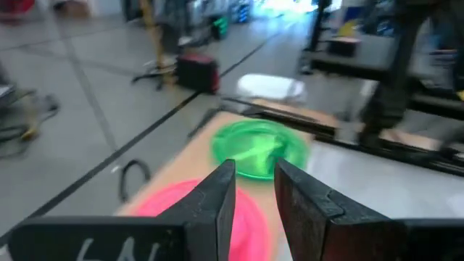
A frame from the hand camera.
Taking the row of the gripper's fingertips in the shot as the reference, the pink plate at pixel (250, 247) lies below it.
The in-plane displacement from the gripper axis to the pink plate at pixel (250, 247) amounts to 0.3 inches to the right and 6.2 inches down.
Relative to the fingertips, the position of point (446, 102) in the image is higher.
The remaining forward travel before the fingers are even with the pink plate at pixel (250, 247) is 4.3 inches.
